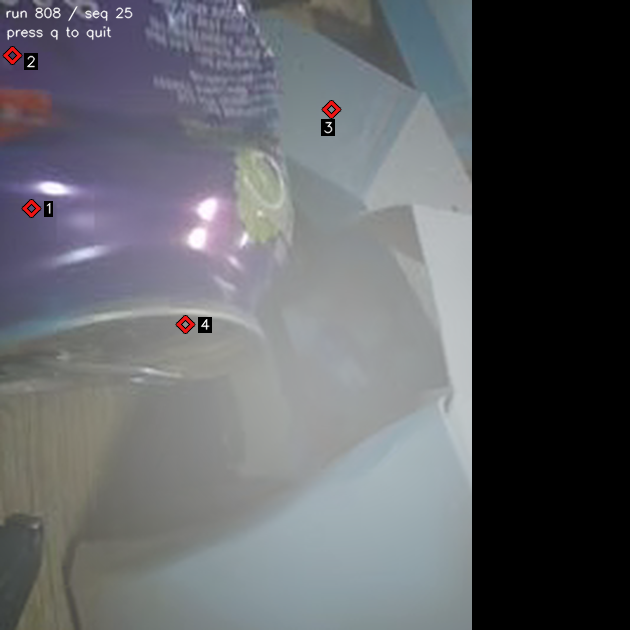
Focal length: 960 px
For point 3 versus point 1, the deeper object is point 3.
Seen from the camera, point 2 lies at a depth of 10.5 cm.
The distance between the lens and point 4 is 11.1 cm.
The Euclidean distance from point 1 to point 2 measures 1.9 cm.
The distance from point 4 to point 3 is 7.2 cm.
